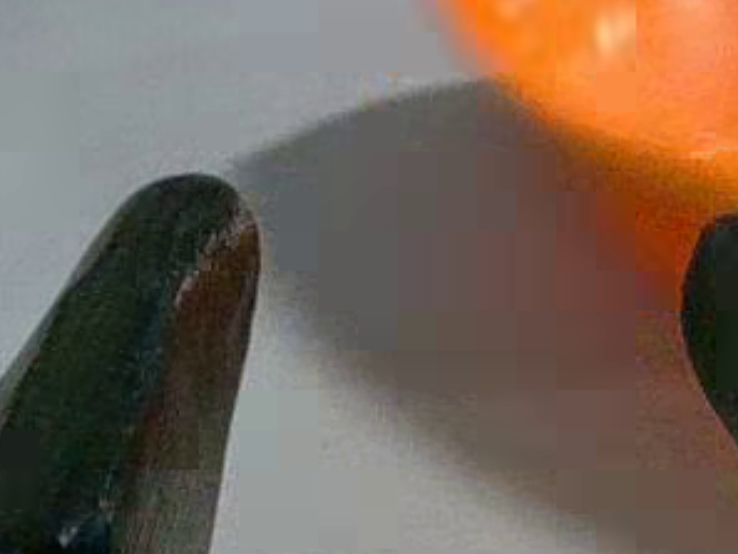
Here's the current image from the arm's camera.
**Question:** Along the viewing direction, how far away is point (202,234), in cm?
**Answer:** 8.4 centimetres

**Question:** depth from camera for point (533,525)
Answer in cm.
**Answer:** 17.6 centimetres

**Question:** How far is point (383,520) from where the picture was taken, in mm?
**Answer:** 176 millimetres

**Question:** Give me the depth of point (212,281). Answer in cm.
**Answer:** 8.4 centimetres

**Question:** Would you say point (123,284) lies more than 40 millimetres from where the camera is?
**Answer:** yes

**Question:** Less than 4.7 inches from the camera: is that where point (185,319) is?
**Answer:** yes

